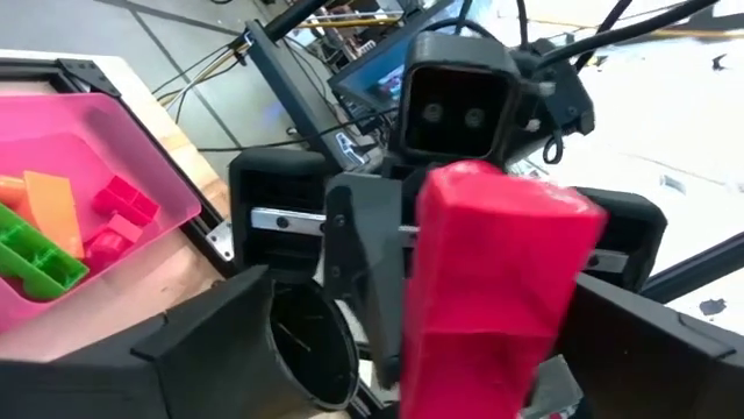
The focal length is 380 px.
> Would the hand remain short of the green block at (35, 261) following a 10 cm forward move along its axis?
yes
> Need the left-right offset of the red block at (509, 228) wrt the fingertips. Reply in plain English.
The horizontal offset in the image from the tool tip to the red block at (509, 228) is 1.6 cm right.
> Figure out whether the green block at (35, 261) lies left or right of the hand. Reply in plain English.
Measured against the claw, the green block at (35, 261) lies left.
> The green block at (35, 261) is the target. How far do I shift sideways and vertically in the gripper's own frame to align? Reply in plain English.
The sideways and vertical offset from the gripper's axis to the green block at (35, 261) is 30.6 cm left and 9.4 cm down.
